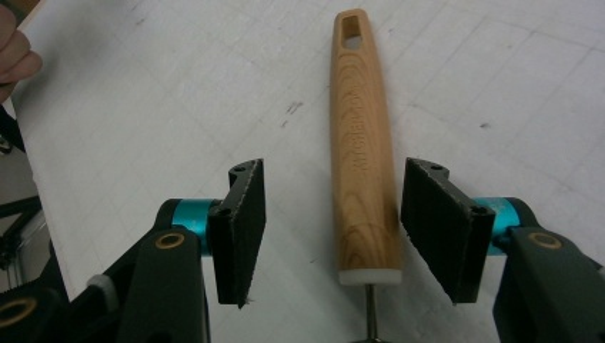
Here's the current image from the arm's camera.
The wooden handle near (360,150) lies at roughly 11 centimetres from the camera.
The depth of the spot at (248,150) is 16 centimetres.
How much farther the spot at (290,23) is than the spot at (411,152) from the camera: 6 centimetres.
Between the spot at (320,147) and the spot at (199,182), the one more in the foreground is the spot at (320,147).
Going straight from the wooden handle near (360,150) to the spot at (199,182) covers 9 centimetres.
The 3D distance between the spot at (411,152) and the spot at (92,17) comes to 34 centimetres.
